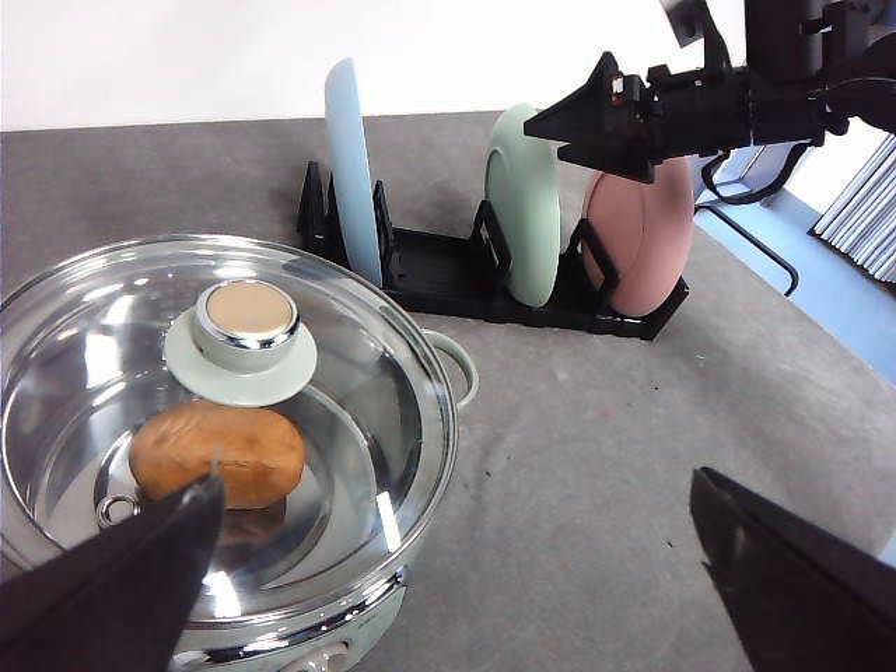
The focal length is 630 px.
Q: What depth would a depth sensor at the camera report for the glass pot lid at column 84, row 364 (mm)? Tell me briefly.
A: The glass pot lid at column 84, row 364 is at a depth of 366 mm.
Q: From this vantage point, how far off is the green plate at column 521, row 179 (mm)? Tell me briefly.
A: The z-distance from the camera to the green plate at column 521, row 179 is 572 mm.
